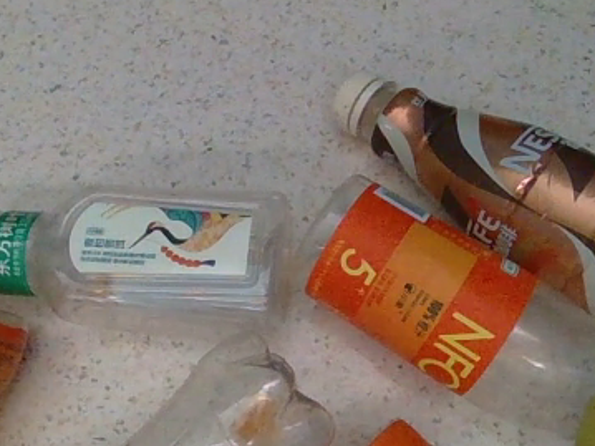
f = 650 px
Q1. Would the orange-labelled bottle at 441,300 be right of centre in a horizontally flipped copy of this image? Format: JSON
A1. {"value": "no"}

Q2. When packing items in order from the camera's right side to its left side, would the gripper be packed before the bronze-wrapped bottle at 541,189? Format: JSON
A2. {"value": "no"}

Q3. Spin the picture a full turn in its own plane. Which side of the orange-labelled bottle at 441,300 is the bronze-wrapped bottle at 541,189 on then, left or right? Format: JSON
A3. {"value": "right"}

